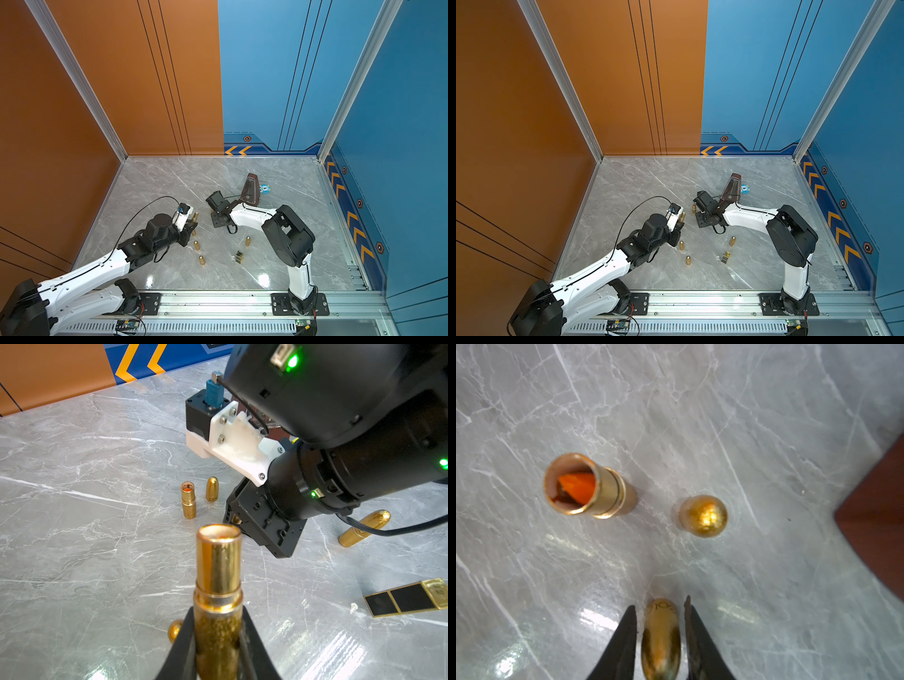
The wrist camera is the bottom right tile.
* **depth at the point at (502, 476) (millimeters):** 103
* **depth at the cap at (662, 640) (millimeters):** 79
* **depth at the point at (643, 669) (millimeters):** 75
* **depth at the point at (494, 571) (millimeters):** 103
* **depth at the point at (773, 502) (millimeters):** 113
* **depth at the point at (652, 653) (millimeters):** 75
